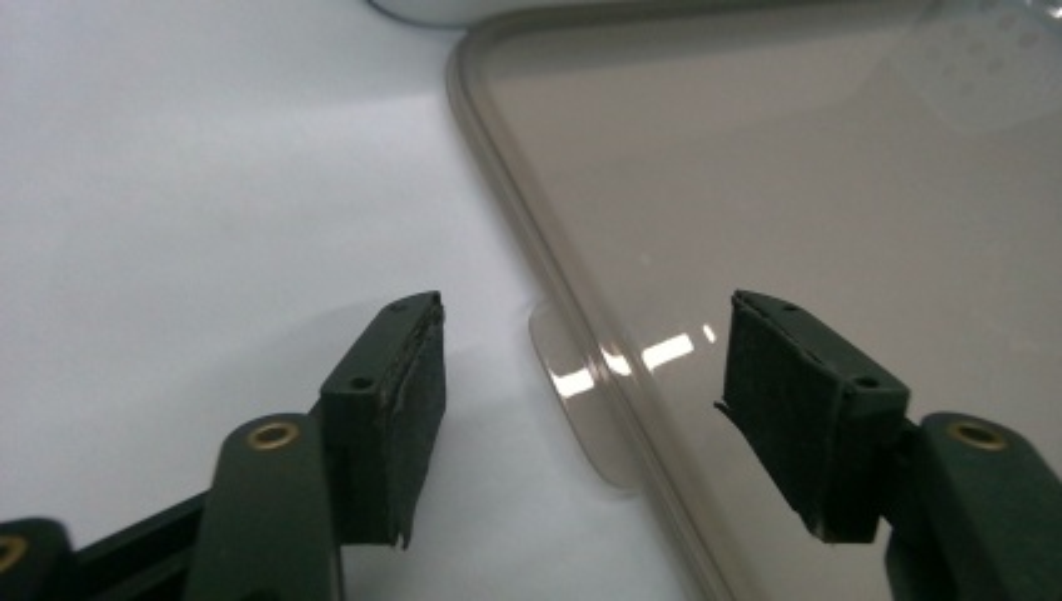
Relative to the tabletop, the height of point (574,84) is 0 inches.
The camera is 4 inches above the tabletop.
